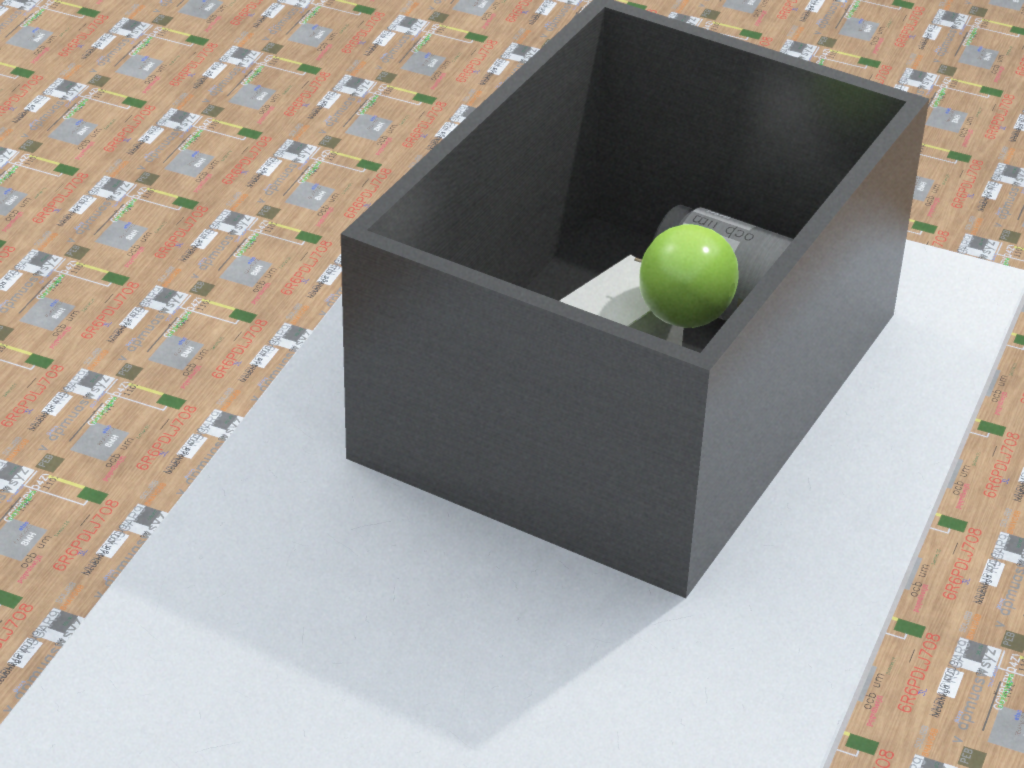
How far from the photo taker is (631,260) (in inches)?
76.66

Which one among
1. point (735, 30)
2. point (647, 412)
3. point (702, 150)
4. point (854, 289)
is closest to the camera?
point (647, 412)

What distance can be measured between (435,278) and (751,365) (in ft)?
0.774

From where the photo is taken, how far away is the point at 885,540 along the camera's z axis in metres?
1.813

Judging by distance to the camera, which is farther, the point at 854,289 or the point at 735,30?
the point at 735,30

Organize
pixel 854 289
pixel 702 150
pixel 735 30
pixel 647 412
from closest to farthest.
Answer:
pixel 647 412 < pixel 854 289 < pixel 702 150 < pixel 735 30

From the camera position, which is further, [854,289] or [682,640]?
[854,289]

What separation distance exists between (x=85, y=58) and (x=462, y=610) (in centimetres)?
212.0

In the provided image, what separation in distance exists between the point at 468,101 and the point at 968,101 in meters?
0.767

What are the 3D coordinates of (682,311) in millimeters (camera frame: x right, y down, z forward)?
(133, -57, 1848)

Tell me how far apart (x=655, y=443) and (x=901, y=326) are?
0.415 m

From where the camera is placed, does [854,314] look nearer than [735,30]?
Yes

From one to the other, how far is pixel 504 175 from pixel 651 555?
35.7cm

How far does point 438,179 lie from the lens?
1810mm

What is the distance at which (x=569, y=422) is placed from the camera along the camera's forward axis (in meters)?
1.716

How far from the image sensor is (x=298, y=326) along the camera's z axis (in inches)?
124.41

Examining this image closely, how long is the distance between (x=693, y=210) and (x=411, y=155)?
4.988 feet

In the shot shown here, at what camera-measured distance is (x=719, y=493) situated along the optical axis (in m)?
1.742

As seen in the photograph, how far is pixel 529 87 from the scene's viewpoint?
190.2cm

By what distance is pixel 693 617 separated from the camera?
5.721 ft

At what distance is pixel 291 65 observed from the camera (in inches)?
143.92

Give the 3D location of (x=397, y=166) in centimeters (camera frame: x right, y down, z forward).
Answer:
(-16.7, -31.8, 345.3)

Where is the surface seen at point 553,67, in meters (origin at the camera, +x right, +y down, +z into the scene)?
(0.034, -0.258, 1.931)
